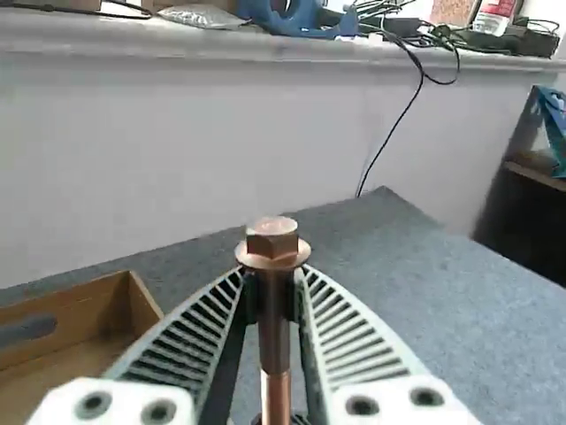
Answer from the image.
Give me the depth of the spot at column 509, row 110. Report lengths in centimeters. About 103.9 cm
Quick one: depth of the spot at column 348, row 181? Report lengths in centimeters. About 79.9 cm
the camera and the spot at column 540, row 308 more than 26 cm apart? Yes
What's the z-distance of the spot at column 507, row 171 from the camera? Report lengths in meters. About 1.183 m
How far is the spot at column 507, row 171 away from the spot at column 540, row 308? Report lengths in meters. About 0.728 m
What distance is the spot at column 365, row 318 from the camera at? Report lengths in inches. About 3.8 in
